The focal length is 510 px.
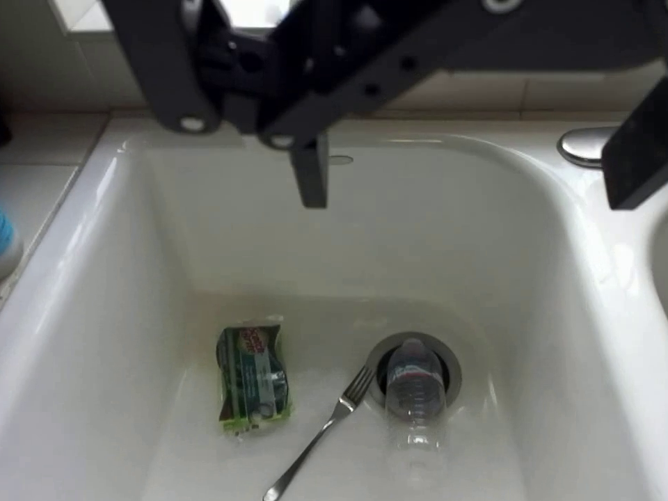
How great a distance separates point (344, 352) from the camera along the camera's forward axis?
0.422 meters

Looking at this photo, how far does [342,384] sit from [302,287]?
9.8 cm

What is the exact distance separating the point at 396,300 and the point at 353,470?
0.150 metres

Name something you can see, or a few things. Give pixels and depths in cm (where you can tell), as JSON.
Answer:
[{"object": "wrapped green sponge packet", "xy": [253, 376], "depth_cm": 39.9}, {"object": "clear bottle", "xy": [414, 390]}]

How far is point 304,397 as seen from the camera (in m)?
0.397

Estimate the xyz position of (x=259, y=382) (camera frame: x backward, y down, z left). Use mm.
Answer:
(-395, 101, 56)

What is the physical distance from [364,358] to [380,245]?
0.094 m

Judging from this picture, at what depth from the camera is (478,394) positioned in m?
0.390

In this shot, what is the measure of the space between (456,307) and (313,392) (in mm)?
143

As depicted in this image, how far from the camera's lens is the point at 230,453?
1.222 feet

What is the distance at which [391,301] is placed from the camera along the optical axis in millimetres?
452

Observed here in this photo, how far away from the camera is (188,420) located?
15.42 inches

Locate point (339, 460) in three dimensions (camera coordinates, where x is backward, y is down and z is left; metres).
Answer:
(-0.364, 0.150, -0.004)

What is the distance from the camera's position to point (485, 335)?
0.422 m

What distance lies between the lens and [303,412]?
0.389m
